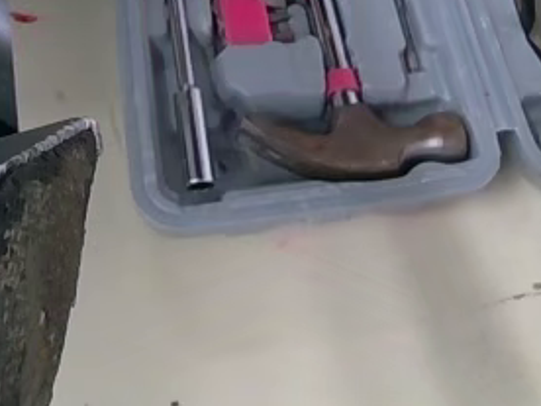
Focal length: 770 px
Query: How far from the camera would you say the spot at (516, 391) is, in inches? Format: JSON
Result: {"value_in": 9.6}
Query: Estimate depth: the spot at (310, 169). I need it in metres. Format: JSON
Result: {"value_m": 0.246}
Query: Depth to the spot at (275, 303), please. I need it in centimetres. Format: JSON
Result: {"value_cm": 24.4}
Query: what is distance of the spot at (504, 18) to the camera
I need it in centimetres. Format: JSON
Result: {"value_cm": 26.9}
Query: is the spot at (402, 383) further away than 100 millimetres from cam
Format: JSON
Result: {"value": true}
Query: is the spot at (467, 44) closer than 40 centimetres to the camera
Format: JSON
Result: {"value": true}
